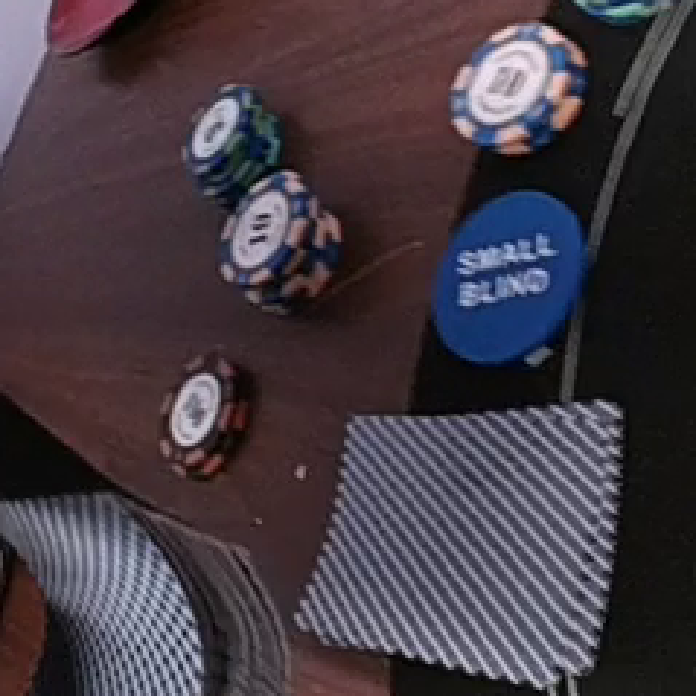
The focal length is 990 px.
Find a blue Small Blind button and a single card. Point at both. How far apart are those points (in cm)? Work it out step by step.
Blue Small Blind button: at (508, 269), depth ≈ 25.0 cm
Single card: at (461, 537), depth ≈ 23.1 cm
Gap across the image ≈ 6.8 cm
Depth gap = 25.0 - 23.1 = 1.9 cm
Total distance = √(gap across the image² + depth gap²) = √(6.8² + 1.9²) = 7.1 cm
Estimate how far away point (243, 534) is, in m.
0.30
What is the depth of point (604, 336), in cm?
22.3
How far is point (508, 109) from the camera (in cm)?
26.0
